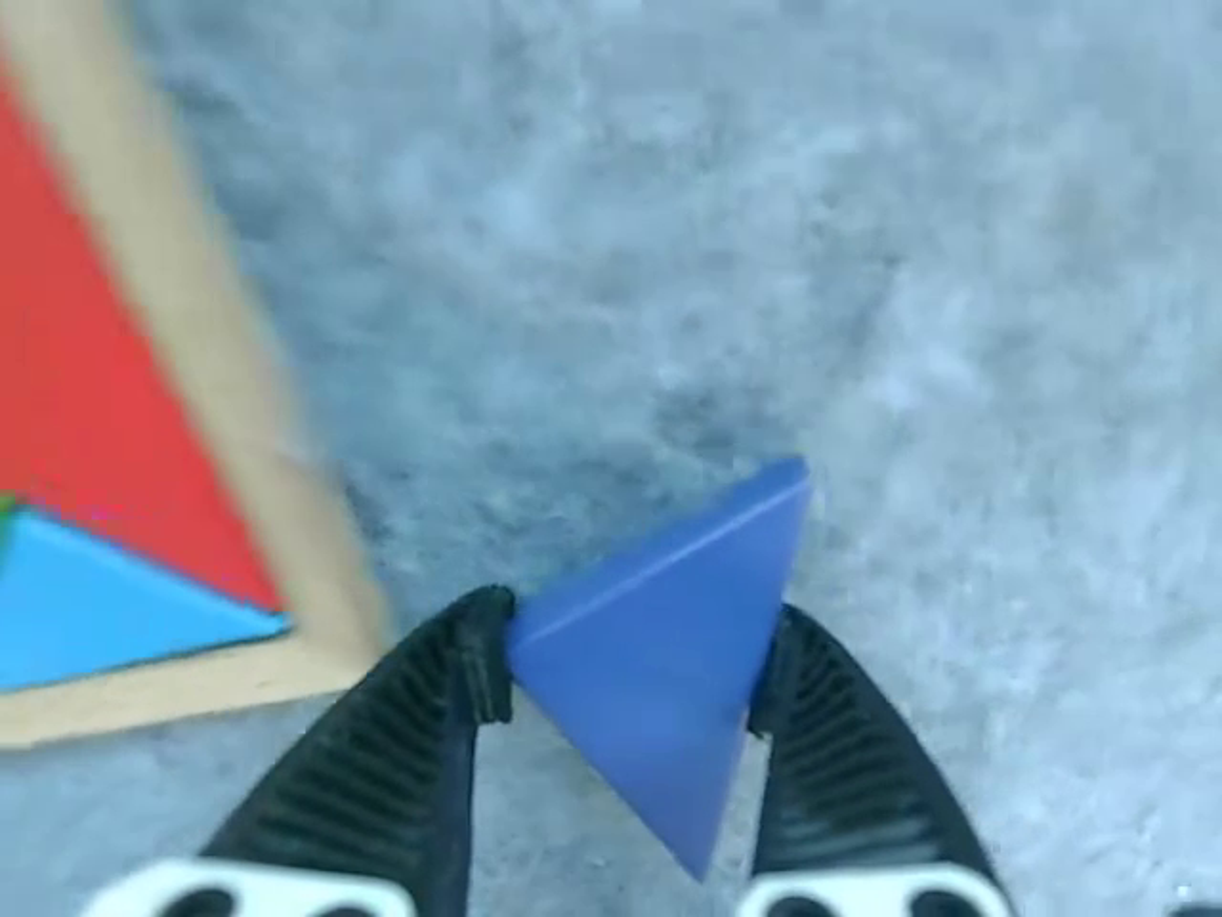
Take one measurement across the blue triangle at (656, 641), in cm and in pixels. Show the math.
Physical size ≈ 3.3 cm
Edge pixels: (523, 604), (759, 670)
Size in pixels = √((759 - 523)² + (670 - 604)²) = 245 px
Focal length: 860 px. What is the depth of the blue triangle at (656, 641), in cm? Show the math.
Distance = focal length · physical size / size in pixels = 860 · 3.3 / 245 = 11.6 cm
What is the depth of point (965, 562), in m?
0.121
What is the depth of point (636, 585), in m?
0.107
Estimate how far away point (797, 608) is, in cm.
11.9
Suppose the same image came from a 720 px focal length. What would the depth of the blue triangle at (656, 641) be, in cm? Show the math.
Distance = focal length · physical size / size in pixels = 720 · 3.3 / 245 = 9.7 cm
